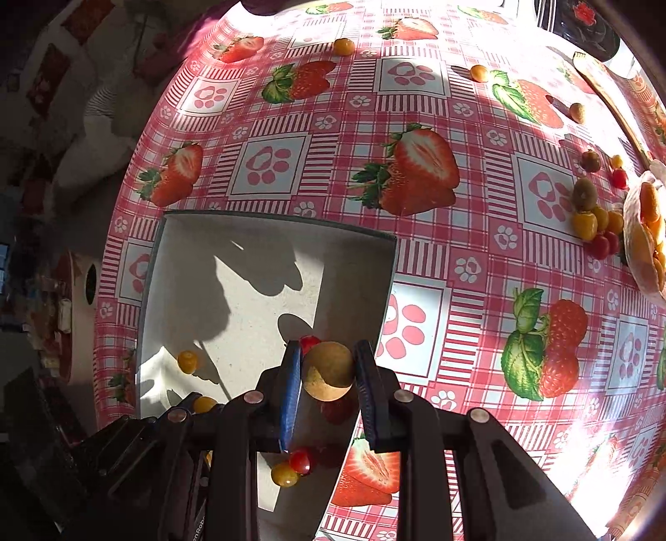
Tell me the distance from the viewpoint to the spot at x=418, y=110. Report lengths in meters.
0.181 m or so.
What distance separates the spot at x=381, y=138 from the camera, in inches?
Roughly 7.5 in.
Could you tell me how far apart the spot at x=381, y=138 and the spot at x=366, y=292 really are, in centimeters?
I'd say 13.2 cm.
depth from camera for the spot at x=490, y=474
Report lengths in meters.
That's 0.040 m.
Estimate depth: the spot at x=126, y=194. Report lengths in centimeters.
Around 20.7 cm.
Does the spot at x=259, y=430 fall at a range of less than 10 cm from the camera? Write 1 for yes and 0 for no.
1
